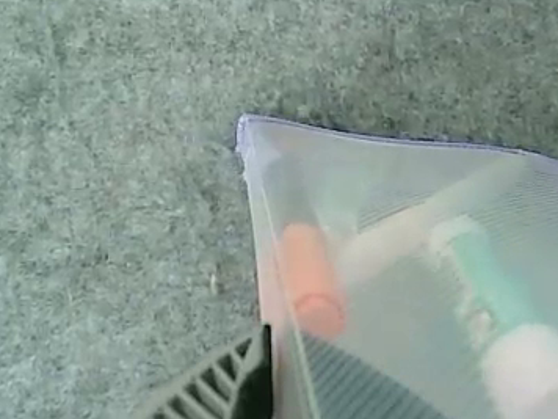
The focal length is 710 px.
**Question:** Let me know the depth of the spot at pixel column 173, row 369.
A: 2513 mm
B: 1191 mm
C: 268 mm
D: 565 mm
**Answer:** C

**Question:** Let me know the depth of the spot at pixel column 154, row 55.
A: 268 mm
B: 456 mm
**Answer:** A

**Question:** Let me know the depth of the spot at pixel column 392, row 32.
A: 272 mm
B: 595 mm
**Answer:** A

